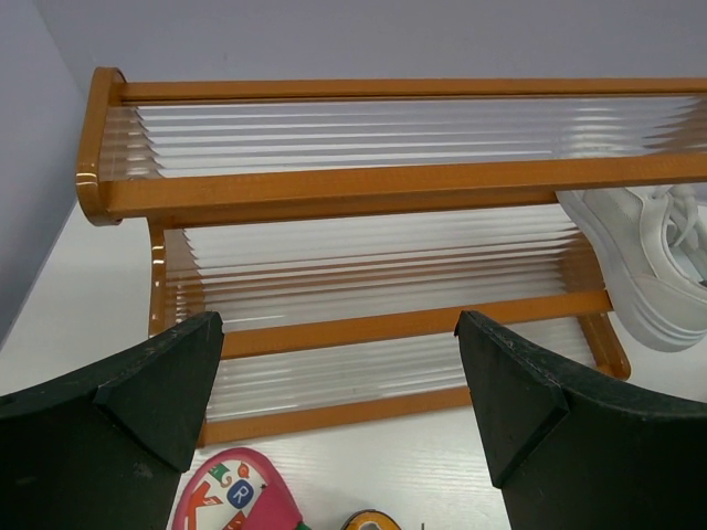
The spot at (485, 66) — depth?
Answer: 0.530 m
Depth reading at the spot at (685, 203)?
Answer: 0.350 m
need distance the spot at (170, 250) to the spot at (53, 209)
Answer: 0.331 m
